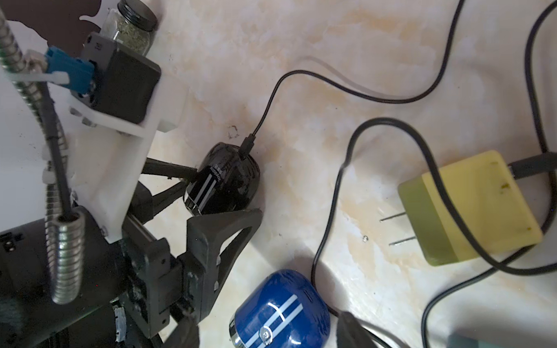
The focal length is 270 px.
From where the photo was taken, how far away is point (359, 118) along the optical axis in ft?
0.613

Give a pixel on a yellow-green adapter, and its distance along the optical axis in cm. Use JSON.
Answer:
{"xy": [471, 206], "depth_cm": 12.9}

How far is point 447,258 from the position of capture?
0.133m

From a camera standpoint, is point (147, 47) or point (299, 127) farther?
point (147, 47)

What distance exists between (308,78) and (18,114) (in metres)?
0.481

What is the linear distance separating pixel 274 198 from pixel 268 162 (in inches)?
1.13

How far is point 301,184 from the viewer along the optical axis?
8.24 inches

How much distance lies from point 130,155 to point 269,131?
11.6 centimetres

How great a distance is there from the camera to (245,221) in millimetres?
194

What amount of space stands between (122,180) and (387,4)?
19.0cm

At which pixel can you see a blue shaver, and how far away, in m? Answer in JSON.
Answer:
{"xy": [280, 341], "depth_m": 0.175}

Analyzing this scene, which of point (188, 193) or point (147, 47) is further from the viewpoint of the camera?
point (147, 47)

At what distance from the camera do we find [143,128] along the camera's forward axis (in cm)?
13.8

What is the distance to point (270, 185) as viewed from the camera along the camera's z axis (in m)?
0.225

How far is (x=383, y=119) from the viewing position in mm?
177

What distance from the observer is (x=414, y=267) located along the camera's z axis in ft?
0.537

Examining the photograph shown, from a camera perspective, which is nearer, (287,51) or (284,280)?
(284,280)

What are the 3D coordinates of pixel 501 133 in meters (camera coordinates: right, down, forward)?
(0.114, -0.019, 0.145)

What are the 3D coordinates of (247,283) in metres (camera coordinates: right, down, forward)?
(-0.027, 0.087, 0.233)
